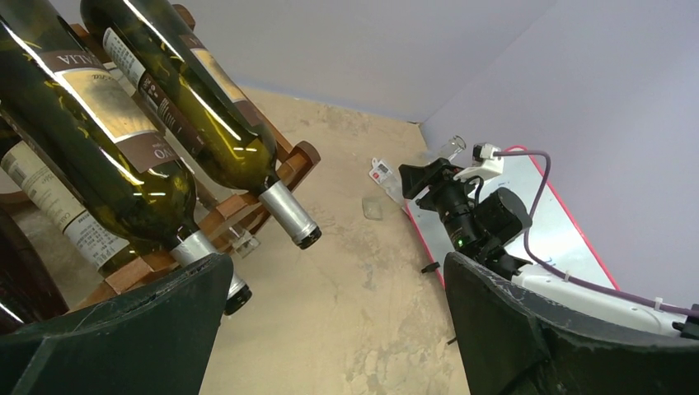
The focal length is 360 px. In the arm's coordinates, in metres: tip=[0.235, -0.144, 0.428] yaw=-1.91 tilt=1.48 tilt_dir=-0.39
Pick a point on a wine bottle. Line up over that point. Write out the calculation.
Wine bottle: at (163, 59)
Where the gripper would land: (166, 391)
Error right in the image ≈ -0.113 m
Error up in the image ≈ 0.205 m
Image right, in the arm's axes = (cos(yaw), sin(yaw)) = (cos(-1.91), sin(-1.91)) = (-0.333, -0.943)
Image up, in the arm's axes = (-sin(yaw), cos(yaw)) = (0.943, -0.333)
Move = error right * image right + error up * image up = -0.113 * (-0.333, -0.943) + 0.205 * (0.943, -0.333) = (0.231, 0.038) m
Target = tip + move = (0.235, -0.144) + (0.231, 0.038) = (0.466, -0.106) m
Distance to move = sqrt(0.231^2 + 0.038^2) = 0.234 m
Lined up before the move (within 0.02 m)? 0.234 >= 0.02, so no
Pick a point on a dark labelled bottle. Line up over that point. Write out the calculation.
Dark labelled bottle: at (32, 302)
Where the gripper would land: (166, 391)
Error right in the image ≈ -0.134 m
Error up in the image ≈ 0.031 m
Image right, in the arm's axes = (cos(yaw), sin(yaw)) = (cos(-1.91), sin(-1.91)) = (-0.333, -0.943)
Image up, in the arm's axes = (-sin(yaw), cos(yaw)) = (0.943, -0.333)
Move = error right * image right + error up * image up = -0.134 * (-0.333, -0.943) + 0.031 * (0.943, -0.333) = (0.074, 0.116) m
Target = tip + move = (0.235, -0.144) + (0.074, 0.116) = (0.309, -0.028) m
Distance to move = sqrt(0.074^2 + 0.116^2) = 0.138 m
Lined up before the move (within 0.02 m)? 0.138 >= 0.02, so no
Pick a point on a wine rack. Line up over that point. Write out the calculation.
Wine rack: at (239, 210)
Where the gripper would land: (166, 391)
Error right in the image ≈ -0.014 m (measured parallel to the ground, though from here the point appears right of the landing spot)
Error up in the image ≈ 0.112 m
Image right, in the arm's axes = (cos(yaw), sin(yaw)) = (cos(-1.91), sin(-1.91)) = (-0.333, -0.943)
Image up, in the arm's axes = (-sin(yaw), cos(yaw)) = (0.943, -0.333)
Move = error right * image right + error up * image up = -0.014 * (-0.333, -0.943) + 0.112 * (0.943, -0.333) = (0.110, -0.024) m
Target = tip + move = (0.235, -0.144) + (0.110, -0.024) = (0.345, -0.168) m
Distance to move = sqrt(0.110^2 + (-0.024)^2) = 0.113 m
Lined up before the move (within 0.02 m)? 0.113 >= 0.02, so no
